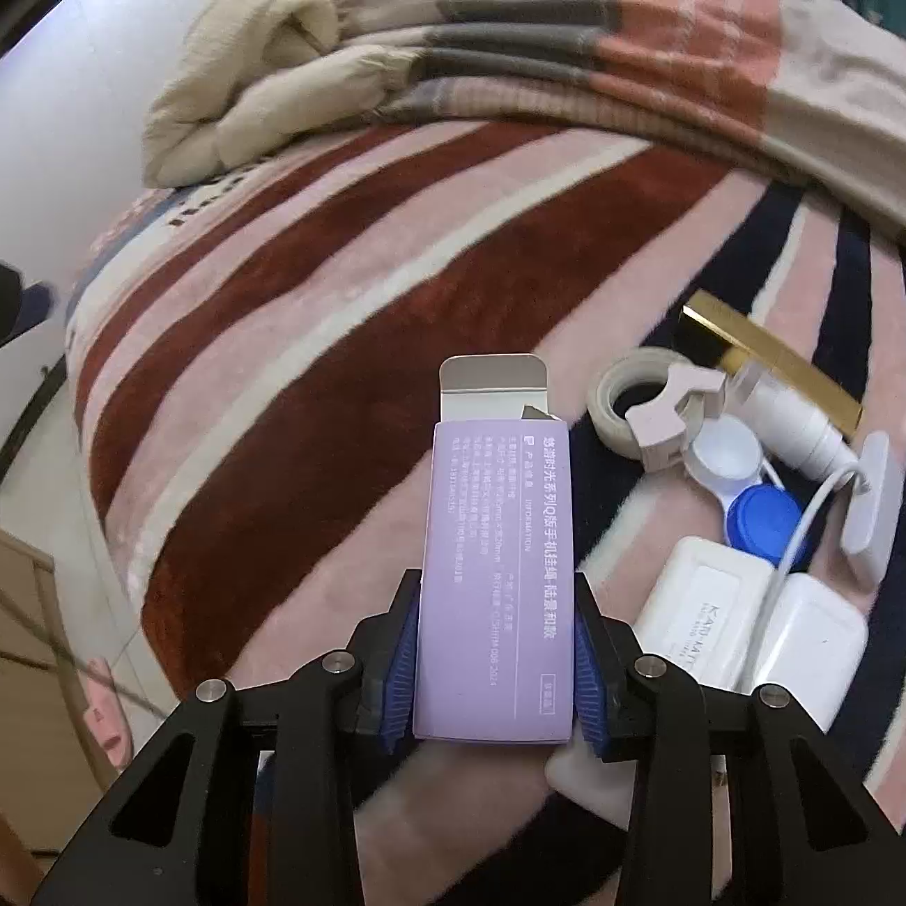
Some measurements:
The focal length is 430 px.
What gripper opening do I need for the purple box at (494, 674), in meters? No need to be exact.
about 0.03 m
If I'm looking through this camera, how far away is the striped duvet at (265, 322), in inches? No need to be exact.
about 8 in
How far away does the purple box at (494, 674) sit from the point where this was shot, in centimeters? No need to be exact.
about 9 cm
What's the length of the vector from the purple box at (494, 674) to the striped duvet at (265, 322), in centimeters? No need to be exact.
about 20 cm
